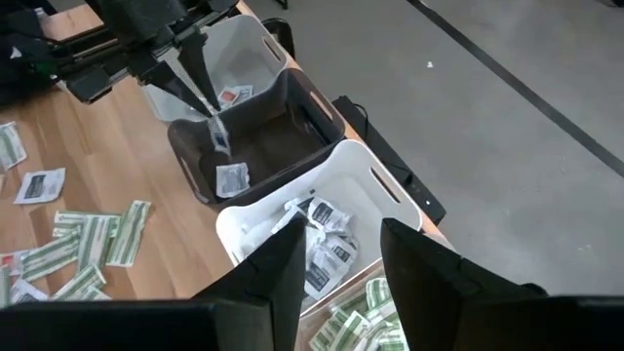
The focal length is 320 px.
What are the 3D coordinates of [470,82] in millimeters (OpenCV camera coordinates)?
(787, -477, 1620)

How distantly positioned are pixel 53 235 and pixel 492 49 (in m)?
2.018

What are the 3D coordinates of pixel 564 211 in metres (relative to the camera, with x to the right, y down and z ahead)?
(1.025, 0.152, 1.300)

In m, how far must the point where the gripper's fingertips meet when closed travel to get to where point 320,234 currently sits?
0.275

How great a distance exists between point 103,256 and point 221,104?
267mm

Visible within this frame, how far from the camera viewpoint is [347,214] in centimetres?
41.3

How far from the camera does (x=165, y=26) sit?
27.8 centimetres

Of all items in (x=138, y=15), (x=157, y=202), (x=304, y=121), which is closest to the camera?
(x=138, y=15)

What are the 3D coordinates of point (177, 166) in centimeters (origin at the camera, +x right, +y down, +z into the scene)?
(-20.4, -1.2, 45.7)

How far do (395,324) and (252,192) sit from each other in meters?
0.211

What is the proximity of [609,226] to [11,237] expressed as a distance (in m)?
1.812

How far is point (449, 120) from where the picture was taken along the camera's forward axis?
151.0 centimetres

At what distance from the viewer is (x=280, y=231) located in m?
0.093

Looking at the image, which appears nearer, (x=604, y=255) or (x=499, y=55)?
(x=604, y=255)

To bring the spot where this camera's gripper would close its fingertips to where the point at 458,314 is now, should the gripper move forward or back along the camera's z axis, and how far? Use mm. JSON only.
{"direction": "back", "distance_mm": 51}

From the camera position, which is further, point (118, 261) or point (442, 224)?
point (442, 224)

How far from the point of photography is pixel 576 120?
1.507 metres

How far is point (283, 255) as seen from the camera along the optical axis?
2.97 inches

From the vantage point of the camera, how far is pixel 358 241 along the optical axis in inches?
15.65

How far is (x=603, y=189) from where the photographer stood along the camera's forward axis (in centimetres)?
134.2

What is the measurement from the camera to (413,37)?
177.1cm

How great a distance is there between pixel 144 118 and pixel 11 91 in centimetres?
21.4

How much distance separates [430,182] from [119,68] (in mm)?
1267

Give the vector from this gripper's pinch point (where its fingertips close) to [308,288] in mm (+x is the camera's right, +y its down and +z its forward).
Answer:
(-21, 110, 248)

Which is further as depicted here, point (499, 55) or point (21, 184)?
point (499, 55)

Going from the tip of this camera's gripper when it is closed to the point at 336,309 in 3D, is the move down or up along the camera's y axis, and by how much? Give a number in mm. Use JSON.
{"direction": "down", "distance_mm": 134}

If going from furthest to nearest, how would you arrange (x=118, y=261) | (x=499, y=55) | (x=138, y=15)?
1. (x=499, y=55)
2. (x=118, y=261)
3. (x=138, y=15)
